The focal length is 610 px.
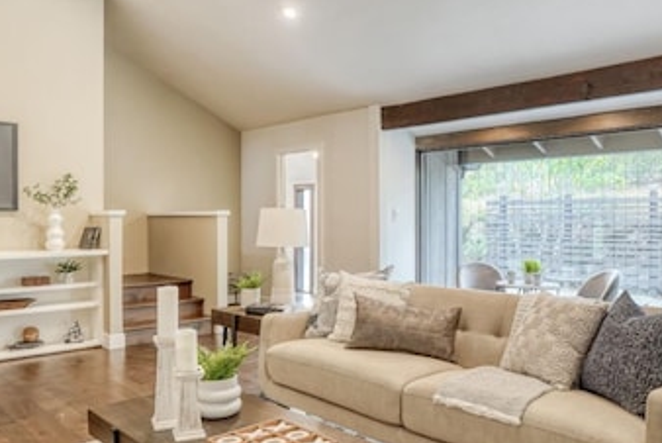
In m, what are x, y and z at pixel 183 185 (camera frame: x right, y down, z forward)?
(-1.96, -0.47, 8.10)

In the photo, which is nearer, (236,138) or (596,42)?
(596,42)

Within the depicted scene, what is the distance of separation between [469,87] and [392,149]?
121cm

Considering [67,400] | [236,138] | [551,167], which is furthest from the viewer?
[236,138]

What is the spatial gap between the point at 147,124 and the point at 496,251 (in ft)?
14.9

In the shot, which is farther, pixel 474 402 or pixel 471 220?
pixel 471 220

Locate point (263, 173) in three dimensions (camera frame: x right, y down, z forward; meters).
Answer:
(-0.91, -0.64, 8.21)

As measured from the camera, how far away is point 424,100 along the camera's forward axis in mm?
6346

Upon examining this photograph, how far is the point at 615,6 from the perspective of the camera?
4.26m

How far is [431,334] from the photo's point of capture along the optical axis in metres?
3.16

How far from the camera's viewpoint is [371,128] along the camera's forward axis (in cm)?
679

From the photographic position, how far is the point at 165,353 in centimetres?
213

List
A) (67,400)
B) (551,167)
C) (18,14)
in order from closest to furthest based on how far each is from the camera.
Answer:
1. (67,400)
2. (18,14)
3. (551,167)

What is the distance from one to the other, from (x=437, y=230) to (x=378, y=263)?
112cm

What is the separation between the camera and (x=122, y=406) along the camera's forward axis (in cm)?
242

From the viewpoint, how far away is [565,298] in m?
2.82

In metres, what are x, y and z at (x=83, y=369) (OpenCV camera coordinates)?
(-2.00, 1.19, 4.88)

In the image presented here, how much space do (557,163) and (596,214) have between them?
68 centimetres

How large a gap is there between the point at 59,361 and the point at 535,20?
4.71 m

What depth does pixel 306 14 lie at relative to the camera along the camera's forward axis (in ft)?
17.6

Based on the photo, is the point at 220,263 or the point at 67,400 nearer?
the point at 67,400

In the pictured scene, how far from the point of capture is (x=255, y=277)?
15.3 ft

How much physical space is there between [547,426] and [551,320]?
0.63 m
